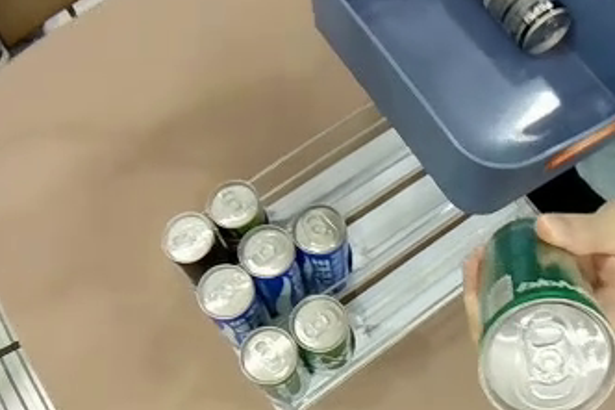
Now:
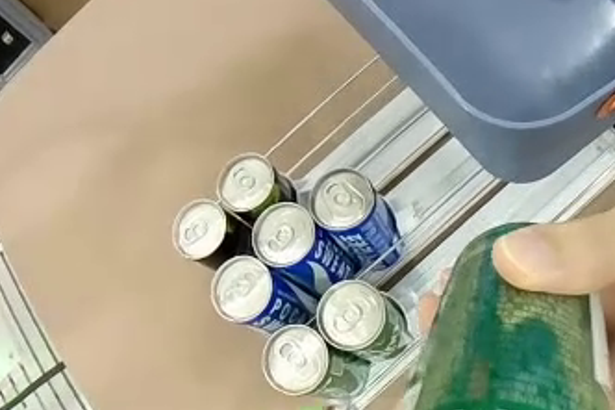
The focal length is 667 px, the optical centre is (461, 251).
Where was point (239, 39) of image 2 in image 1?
[219, 78]
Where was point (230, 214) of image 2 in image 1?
[216, 228]
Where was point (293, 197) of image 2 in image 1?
[268, 222]
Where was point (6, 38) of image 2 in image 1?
out of view
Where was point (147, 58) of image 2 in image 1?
[130, 78]
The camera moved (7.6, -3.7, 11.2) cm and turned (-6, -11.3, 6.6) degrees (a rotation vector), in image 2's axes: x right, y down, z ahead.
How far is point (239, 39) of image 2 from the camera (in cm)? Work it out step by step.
Match in image 1: (219, 78)
Lens distortion: too large to triangulate
Depth by eye ≈ 72.2 cm
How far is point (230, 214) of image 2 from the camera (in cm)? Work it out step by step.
Match in image 1: (216, 228)
Lens distortion: too large to triangulate
Depth by eye ≈ 53.9 cm
